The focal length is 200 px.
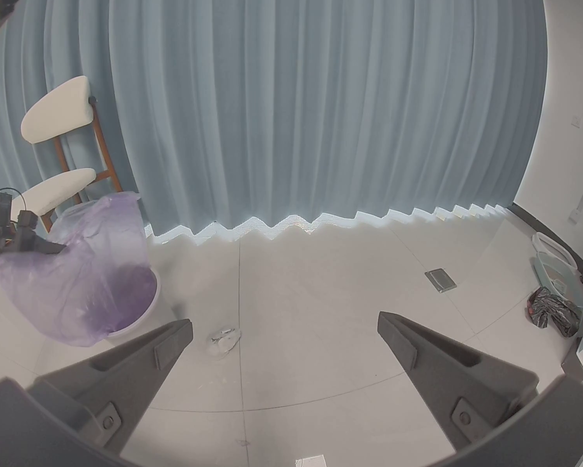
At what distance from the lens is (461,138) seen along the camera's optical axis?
80.6cm

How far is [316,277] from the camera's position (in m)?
0.746

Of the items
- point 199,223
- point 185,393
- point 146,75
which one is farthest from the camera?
point 199,223

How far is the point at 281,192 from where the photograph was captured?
0.892 meters

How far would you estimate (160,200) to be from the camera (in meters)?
0.827

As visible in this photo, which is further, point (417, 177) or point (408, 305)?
point (417, 177)

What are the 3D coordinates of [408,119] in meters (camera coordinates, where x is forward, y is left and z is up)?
(0.745, -0.524, 0.501)

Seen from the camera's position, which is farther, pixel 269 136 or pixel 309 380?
pixel 269 136

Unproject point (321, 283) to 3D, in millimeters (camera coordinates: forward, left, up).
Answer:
(723, -107, -181)

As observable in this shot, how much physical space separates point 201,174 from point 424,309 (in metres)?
1.024

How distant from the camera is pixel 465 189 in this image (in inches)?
39.47

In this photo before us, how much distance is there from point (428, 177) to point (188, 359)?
130.4 cm

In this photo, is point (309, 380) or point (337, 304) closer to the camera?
point (309, 380)

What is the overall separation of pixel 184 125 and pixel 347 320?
90.3cm

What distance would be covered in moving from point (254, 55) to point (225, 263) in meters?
0.805

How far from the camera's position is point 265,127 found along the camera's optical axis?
27.42 inches

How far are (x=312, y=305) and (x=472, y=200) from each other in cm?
129.7

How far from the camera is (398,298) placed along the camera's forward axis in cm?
65.3

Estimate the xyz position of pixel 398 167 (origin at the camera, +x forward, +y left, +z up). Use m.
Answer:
(0.884, -0.521, 0.316)

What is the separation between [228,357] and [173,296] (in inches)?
12.54

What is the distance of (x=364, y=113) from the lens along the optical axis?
722mm

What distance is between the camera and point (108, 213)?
0.339 m

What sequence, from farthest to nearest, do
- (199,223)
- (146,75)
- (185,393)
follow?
(199,223)
(146,75)
(185,393)
